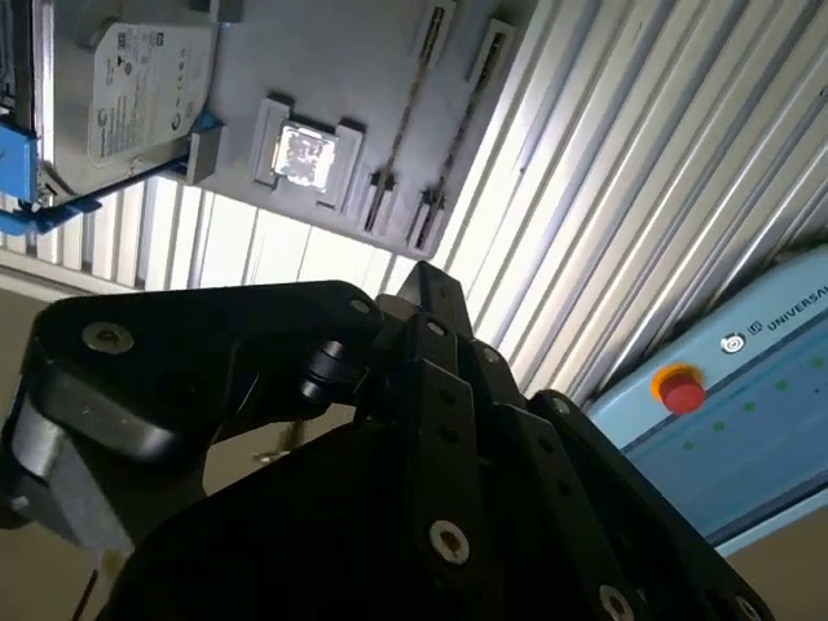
**Quick check: width of the square silver chip at <305, 152> (millimetres)?**
36 millimeters.

**Is the red button at <682, 395>'s width under 10 millimeters? True or false?**
False.

**How far away does the square silver chip at <305, 152> sit from the point where this was shot (millimetres)?**
323 millimeters.

**Estimate the camera's range to the red button at <682, 395>. (Unit: millimetres)**
365 millimeters.

**How far from the square silver chip at <305, 152> is the red button at <682, 395> (millimetres)?**
310 millimeters.

